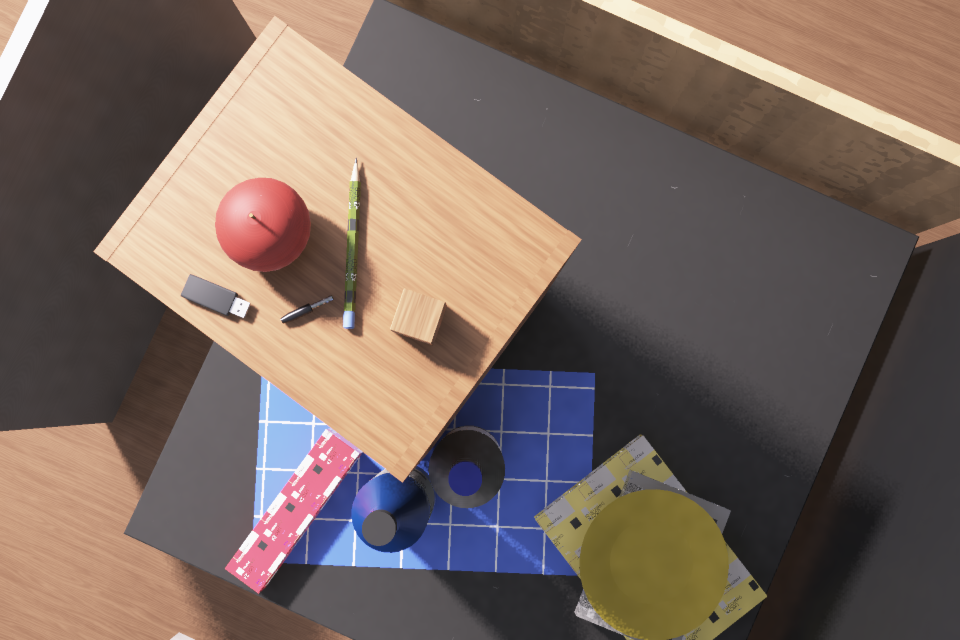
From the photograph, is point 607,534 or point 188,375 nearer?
point 607,534

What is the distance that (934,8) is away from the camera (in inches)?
79.79

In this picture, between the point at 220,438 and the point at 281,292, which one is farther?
the point at 220,438

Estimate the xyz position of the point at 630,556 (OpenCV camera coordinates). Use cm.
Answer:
(16.7, 26.2, 118.8)

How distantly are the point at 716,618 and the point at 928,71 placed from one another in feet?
4.198

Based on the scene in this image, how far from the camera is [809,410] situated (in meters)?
1.250

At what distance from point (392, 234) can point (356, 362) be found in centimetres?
9.9

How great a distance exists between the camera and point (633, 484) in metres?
1.198

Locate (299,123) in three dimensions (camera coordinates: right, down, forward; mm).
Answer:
(-136, -148, 809)

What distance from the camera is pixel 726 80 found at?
43.46 inches

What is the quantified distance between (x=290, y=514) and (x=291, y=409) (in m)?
0.123

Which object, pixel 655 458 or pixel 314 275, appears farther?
pixel 655 458

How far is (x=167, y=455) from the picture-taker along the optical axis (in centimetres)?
124.7

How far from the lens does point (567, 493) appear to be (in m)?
1.238

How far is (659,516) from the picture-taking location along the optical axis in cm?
118.9

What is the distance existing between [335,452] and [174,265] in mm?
455

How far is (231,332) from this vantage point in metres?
0.798
